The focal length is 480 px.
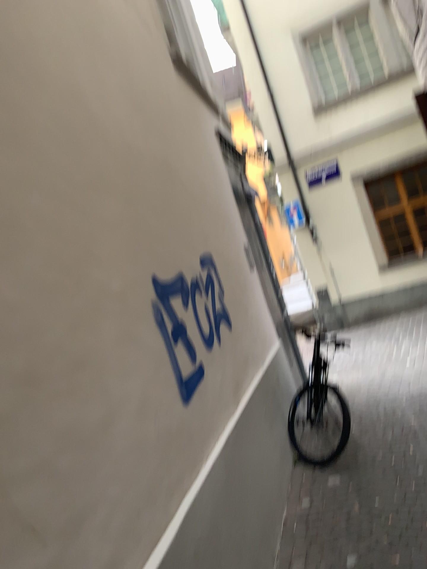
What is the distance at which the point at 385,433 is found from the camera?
4.00 m

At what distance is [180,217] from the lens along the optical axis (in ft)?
9.90

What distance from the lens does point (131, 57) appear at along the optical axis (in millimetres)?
2953

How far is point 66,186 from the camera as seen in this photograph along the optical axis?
1.66 m

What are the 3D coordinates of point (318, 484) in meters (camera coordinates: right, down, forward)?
(0.73, 1.42, 3.35)

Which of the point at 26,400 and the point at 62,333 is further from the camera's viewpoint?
the point at 62,333

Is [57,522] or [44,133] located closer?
[57,522]

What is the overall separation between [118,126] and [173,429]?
145cm

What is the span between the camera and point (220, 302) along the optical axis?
341 centimetres

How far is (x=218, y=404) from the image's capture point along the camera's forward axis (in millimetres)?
2605

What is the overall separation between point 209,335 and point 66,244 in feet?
4.74

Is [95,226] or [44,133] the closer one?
[44,133]

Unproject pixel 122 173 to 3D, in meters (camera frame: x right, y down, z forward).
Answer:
(-0.43, -0.51, 2.22)

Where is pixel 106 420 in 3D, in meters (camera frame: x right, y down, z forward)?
(-0.33, 0.42, 1.46)

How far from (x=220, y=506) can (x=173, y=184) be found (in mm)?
1926

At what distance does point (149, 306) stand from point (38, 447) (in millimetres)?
991

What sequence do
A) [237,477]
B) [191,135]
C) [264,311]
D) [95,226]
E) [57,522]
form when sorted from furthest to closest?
1. [264,311]
2. [191,135]
3. [237,477]
4. [95,226]
5. [57,522]

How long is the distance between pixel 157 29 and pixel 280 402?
135 inches

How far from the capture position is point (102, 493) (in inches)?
52.0

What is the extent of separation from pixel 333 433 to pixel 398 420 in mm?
599

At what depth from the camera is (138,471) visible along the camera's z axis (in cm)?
154

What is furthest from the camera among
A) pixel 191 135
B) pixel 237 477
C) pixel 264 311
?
pixel 264 311

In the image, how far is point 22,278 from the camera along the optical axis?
1.28 metres
